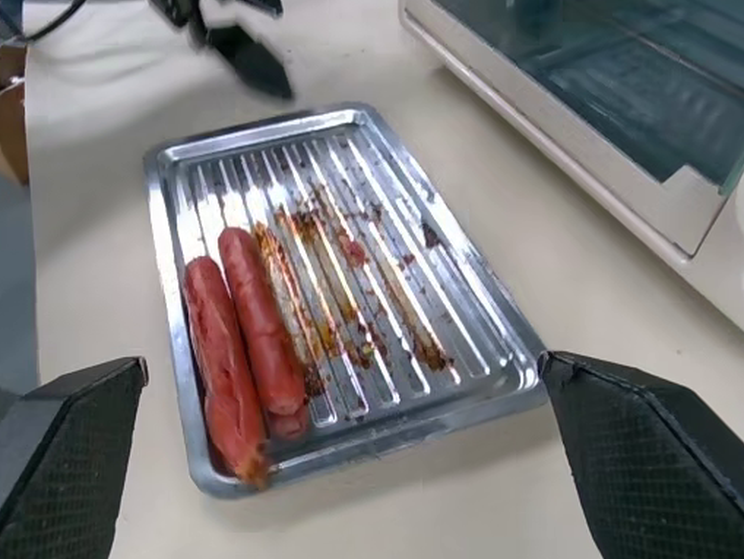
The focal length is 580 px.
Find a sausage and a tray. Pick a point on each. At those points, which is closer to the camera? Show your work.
Sausage: pixel (233, 406), depth ≈ 21.3 cm
Tray: pixel (418, 349), depth ≈ 25.3 cm
Compare the depths: 21.3 < 25.3
Closer: sausage
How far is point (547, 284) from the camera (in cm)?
28.3
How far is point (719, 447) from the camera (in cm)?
6.5
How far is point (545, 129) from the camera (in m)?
0.300
